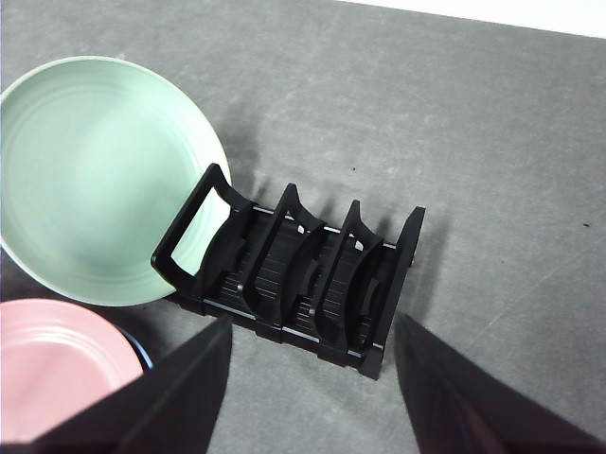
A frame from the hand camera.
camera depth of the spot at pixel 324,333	32 centimetres.
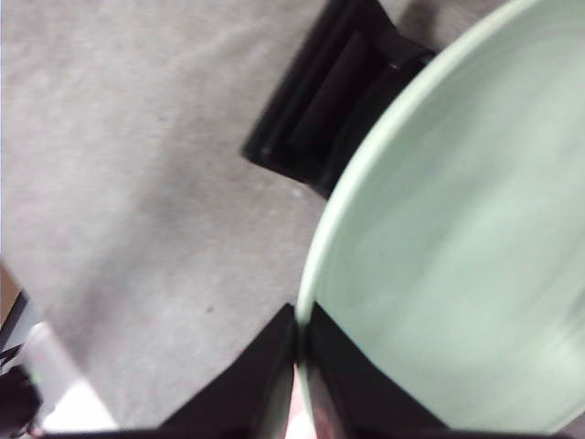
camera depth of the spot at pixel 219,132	35 centimetres.
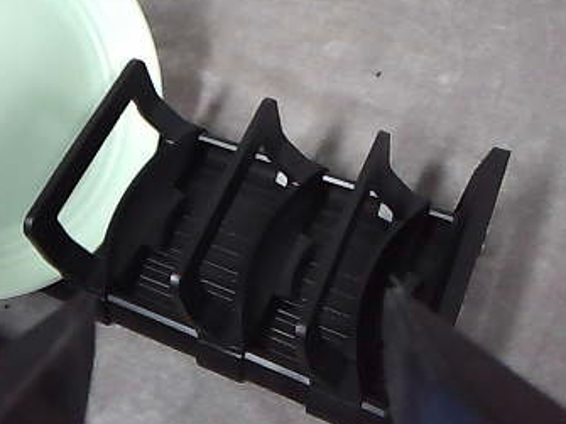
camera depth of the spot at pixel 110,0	40 centimetres.
